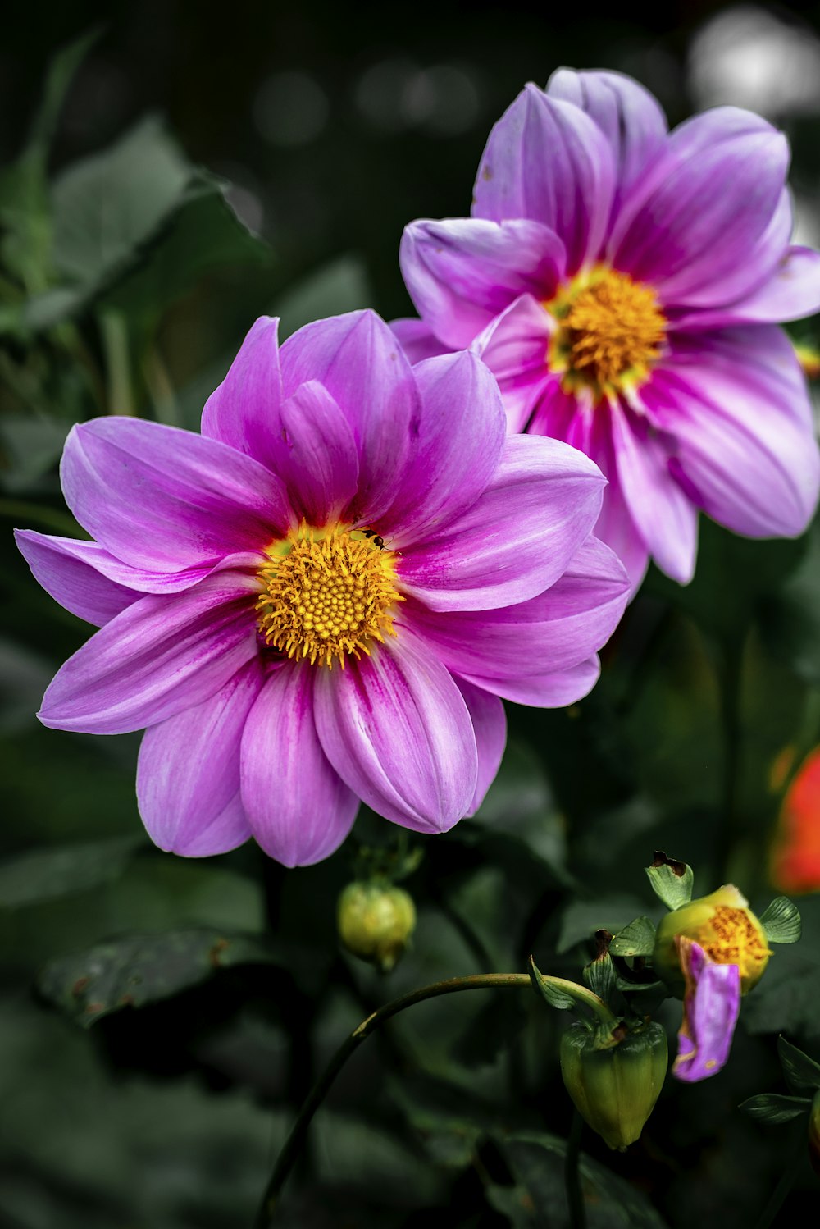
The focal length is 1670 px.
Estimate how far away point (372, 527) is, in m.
0.275
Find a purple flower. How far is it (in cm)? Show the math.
Pixel: (321, 592)
Edges: (42, 710), (602, 479)
Size in the image = sqrt((602 - 42)^2 + (710 - 479)^2) = 606 px
Actual size: about 9.5 cm
Depth = focal length * actual size / size in the image = 1670 * 9.5 / 606 = 26.2 cm
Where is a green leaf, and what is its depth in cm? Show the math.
Pixel: (143, 969)
Edges: (42, 993), (258, 942)
Size in the image = sqrt((258 - 42)^2 + (993 - 942)^2) = 222 px
Actual size: about 3.9 cm
Depth = focal length * actual size / size in the image = 1670 * 3.9 / 222 = 29.3 cm
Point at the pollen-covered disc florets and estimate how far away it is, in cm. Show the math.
Pixel: (326, 594)
Edges: (266, 641), (385, 548)
Size in the image = sqrt((385 - 266)^2 + (641 - 548)^2) = 151 px
Actual size: about 2.5 cm
Depth = focal length * actual size / size in the image = 1670 * 2.5 / 151 = 27.6 cm
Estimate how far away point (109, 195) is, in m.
0.388
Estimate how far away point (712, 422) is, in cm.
29.9
